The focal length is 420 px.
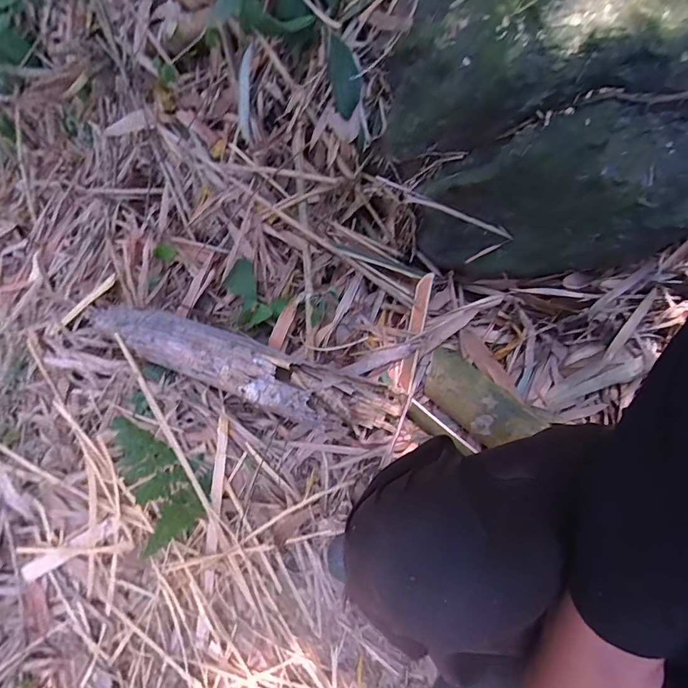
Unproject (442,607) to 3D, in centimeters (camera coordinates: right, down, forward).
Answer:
(6.3, 17.0, 27.3)

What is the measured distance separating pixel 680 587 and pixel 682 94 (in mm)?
492

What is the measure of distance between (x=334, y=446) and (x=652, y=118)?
608mm

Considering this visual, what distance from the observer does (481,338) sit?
0.700 meters

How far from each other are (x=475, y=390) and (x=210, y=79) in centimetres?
77.7

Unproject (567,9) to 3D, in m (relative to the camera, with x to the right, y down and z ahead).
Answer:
(0.241, -0.362, 0.459)

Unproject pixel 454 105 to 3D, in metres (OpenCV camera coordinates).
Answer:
(0.135, -0.289, 0.515)

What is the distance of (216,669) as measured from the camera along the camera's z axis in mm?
697

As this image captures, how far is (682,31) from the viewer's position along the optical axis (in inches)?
17.97

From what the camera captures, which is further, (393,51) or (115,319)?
(115,319)

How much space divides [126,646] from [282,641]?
0.284m

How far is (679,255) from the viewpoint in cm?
56.7

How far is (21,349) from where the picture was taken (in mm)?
1071

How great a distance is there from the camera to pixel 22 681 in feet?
2.476

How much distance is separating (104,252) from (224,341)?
24.02 inches

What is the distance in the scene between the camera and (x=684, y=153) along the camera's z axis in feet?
1.565

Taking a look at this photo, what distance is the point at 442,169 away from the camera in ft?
1.970

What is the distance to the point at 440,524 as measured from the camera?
281mm

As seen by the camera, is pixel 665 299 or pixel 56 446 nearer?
pixel 665 299

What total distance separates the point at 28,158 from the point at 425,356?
1597 millimetres

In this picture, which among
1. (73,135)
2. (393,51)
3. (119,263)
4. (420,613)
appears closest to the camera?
(420,613)

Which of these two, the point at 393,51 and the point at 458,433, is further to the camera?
the point at 458,433

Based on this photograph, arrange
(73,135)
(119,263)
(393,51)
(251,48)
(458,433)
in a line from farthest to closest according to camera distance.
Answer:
(73,135) → (119,263) → (251,48) → (458,433) → (393,51)
